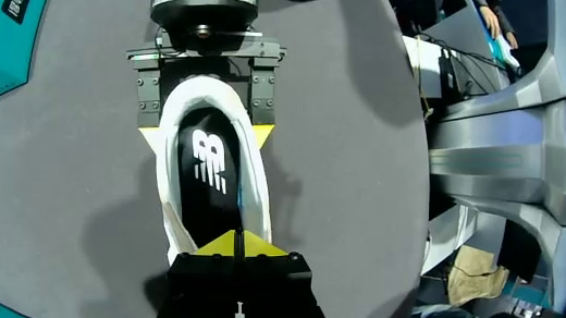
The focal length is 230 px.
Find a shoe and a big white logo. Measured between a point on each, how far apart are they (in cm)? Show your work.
Shoe: at (210, 173), depth ~ 20.9 cm
Big white logo: at (208, 148), depth ~ 20.9 cm
Gap across the image ~ 2.3 cm
Depth gap = 20.9 - 20.9 = 0.0 cm
Total distance = sqrt(gap across the image**2 + depth gap**2) = sqrt(2.3**2 + 0.0**2) = 2.3 cm
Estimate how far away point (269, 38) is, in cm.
17.3
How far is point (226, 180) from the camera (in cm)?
21.1
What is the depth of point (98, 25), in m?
0.230
